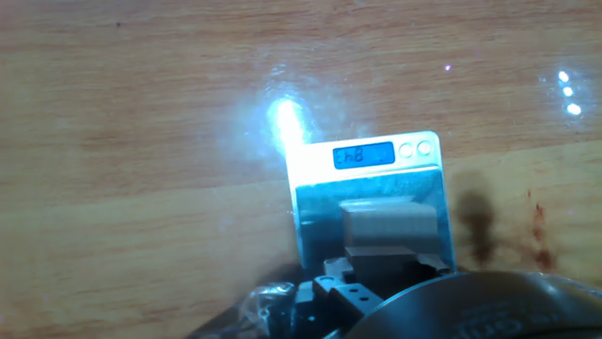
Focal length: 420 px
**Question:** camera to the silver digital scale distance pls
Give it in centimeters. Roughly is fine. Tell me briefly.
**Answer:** 29 centimeters from the camera.

